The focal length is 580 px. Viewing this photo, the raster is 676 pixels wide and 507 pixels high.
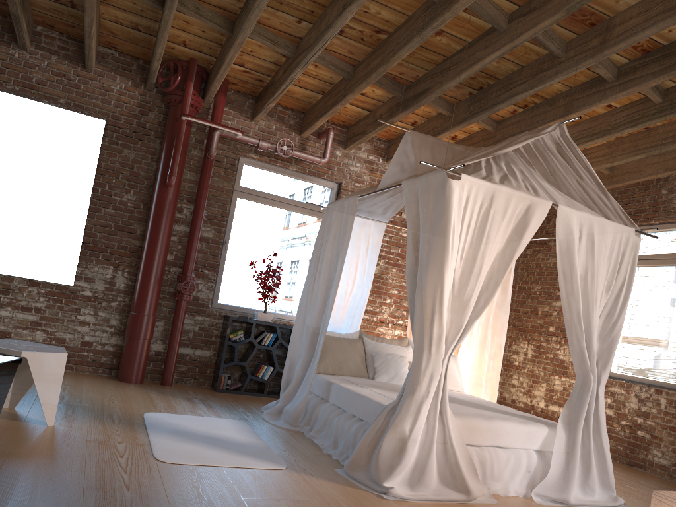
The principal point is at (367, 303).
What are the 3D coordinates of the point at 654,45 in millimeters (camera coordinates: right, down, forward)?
(2242, -2019, 4557)

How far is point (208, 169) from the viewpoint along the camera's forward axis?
6.29 metres

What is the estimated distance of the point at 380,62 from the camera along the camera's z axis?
5043mm

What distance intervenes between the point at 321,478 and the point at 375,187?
2.73 metres

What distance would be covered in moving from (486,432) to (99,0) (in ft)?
15.9

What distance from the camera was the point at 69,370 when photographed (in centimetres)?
604

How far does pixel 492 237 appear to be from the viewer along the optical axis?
3894 millimetres

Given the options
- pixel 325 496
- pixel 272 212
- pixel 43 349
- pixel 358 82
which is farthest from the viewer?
pixel 272 212

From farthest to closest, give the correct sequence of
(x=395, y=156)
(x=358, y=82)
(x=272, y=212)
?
(x=272, y=212), (x=358, y=82), (x=395, y=156)

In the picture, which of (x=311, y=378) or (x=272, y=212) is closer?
(x=311, y=378)

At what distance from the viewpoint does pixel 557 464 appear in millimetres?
4240

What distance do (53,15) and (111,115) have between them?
1.01m

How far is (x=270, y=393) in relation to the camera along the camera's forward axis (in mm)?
6783

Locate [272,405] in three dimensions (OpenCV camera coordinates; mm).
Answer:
(-915, 982, 5655)

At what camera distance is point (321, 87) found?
619 cm

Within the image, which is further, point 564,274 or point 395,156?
point 395,156

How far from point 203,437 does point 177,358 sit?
227 centimetres

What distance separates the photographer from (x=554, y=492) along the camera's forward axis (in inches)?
162

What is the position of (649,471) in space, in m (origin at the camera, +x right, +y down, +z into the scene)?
(2.93, 1.74, 6.03)

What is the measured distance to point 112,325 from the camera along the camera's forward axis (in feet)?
20.3

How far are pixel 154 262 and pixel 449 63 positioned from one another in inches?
138

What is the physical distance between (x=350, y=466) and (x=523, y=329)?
4.91 meters

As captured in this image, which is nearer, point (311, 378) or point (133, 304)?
point (311, 378)
